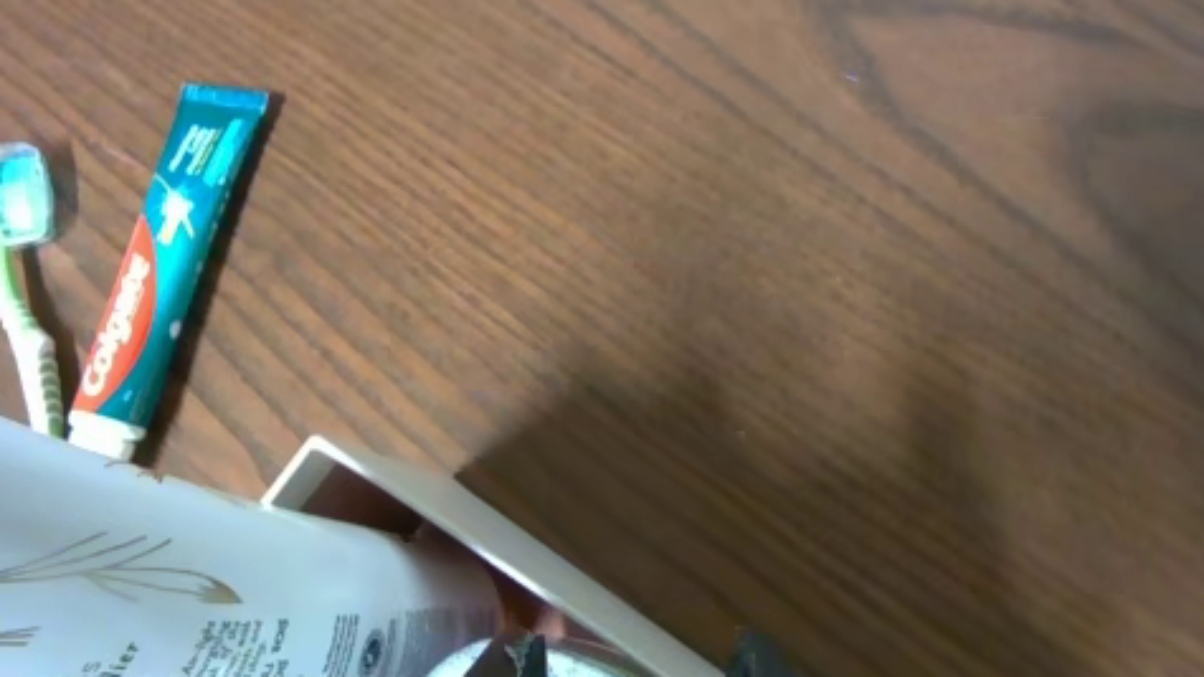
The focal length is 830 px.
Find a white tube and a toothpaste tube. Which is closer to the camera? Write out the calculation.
White tube: pixel (130, 650), depth ≈ 9.1 cm
Toothpaste tube: pixel (219, 110), depth ≈ 28.7 cm
Comparison: 9.1 < 28.7
Answer: white tube
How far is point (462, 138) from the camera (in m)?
0.28
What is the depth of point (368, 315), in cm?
27.4
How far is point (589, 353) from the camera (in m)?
0.26
